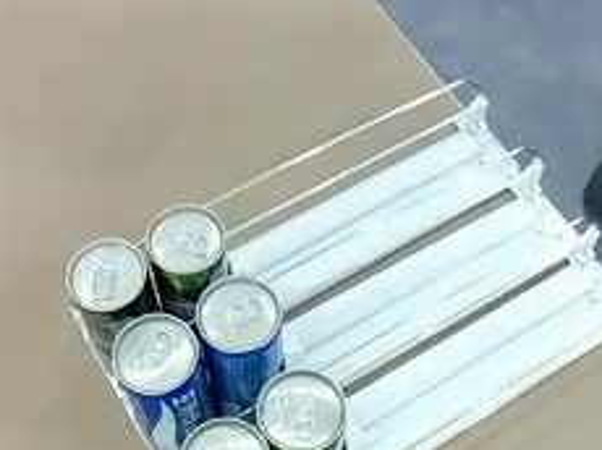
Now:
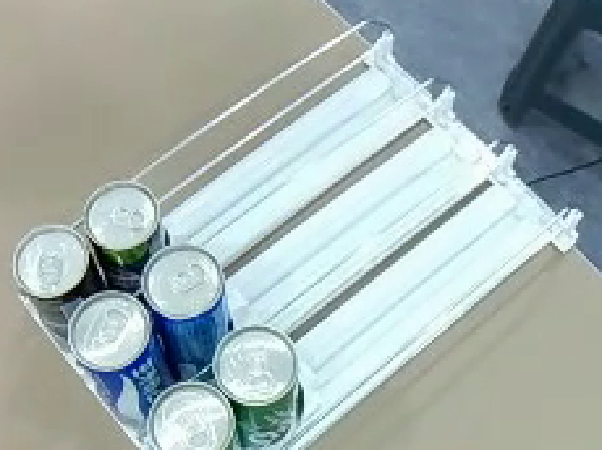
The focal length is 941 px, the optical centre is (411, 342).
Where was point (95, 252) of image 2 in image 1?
[153, 272]
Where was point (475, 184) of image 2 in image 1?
[552, 261]
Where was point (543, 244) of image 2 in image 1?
out of view
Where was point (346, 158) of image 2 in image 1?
[425, 217]
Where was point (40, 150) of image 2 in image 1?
[115, 166]
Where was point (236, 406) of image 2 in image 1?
out of view
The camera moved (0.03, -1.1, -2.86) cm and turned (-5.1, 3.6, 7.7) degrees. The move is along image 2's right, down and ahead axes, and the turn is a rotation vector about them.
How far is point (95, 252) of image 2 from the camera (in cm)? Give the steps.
Same point in image 1: (153, 272)
Lens distortion: too large to triangulate
Depth by eye ≈ 60.3 cm
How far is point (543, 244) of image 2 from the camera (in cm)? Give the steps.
Same point in image 1: out of view, so can't triangulate
Depth by eye ≈ 76.5 cm
